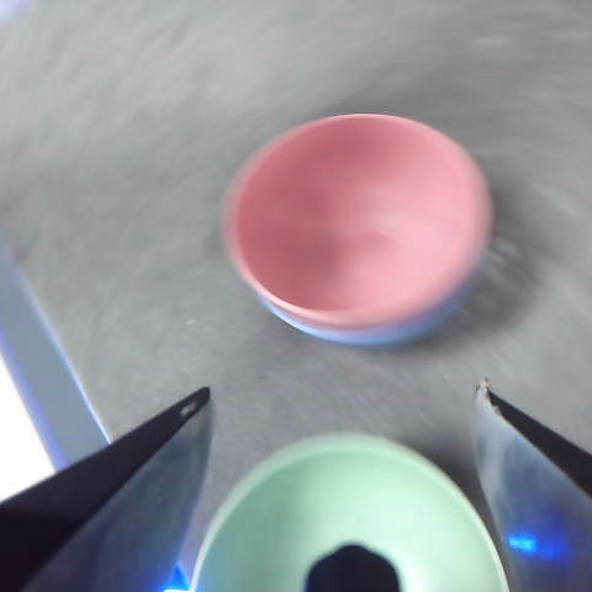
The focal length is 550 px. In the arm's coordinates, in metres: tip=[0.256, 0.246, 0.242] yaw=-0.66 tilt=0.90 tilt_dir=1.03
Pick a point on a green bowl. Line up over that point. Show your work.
Green bowl: pixel (329, 492)
Spot straight below the gripper: (393, 523)
Gap right in the image ≈ -0.036 m
Gap up in the image ≈ 0.015 m
Image right, in the arm's axes = (cos(yaw), sin(yaw)) = (cos(-0.66), sin(-0.66)) = (0.790, -0.613)
Image up, in the arm's axes = (-sin(yaw), cos(yaw)) = (0.613, 0.790)
Move = gap right × image right + gap up × image up = -0.036 × (0.790, -0.613) + 0.015 × (0.613, 0.790) = (-0.019, 0.034) m
New position = tip + move = (0.256, 0.246) + (-0.019, 0.034) = (0.237, 0.280) m
Length of the move = √((-0.019)² + 0.034²) = 0.039 m
Lined up already (within 0.02 m)? 0.039 ≥ 0.02, so no
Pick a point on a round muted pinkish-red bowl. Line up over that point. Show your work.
Round muted pinkish-red bowl: pixel (360, 216)
Spot straight below the gripper: (393, 523)
Gap right in the image ≈ -0.015 m
Gap up in the image ≈ 0.201 m
Image right, in the arm's axes = (cos(yaw), sin(yaw)) = (cos(-0.66), sin(-0.66)) = (0.790, -0.613)
Image up, in the arm's axes = (-sin(yaw), cos(yaw)) = (0.613, 0.790)
Move = gap right × image right + gap up × image up = -0.015 × (0.790, -0.613) + 0.201 × (0.613, 0.790) = (0.111, 0.168) m
New position = tip + move = (0.256, 0.246) + (0.111, 0.168) = (0.367, 0.414) m
Length of the move = √(0.111² + 0.168²) = 0.201 m
Lined up already (within 0.02 m)? 0.201 ≥ 0.02, so no
